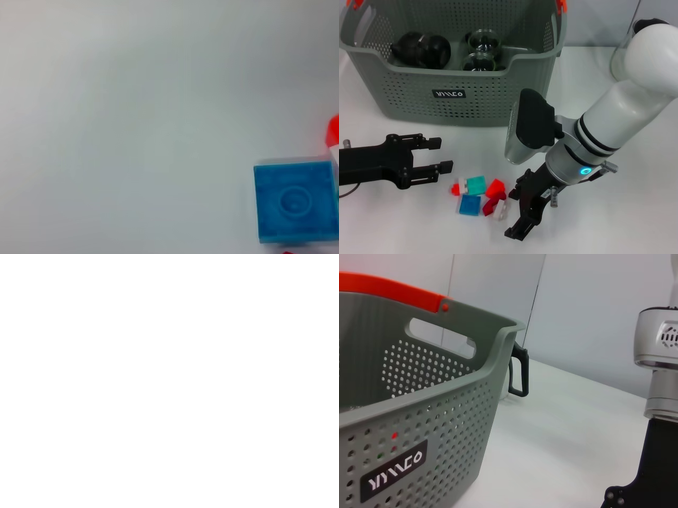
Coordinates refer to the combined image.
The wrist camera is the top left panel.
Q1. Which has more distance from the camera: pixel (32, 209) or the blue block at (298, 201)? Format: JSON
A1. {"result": "pixel (32, 209)"}

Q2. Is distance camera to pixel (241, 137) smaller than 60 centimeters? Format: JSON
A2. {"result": true}

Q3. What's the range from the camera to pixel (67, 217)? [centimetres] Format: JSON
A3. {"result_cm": 24.0}

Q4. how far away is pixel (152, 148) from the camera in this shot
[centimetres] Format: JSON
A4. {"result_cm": 24.8}

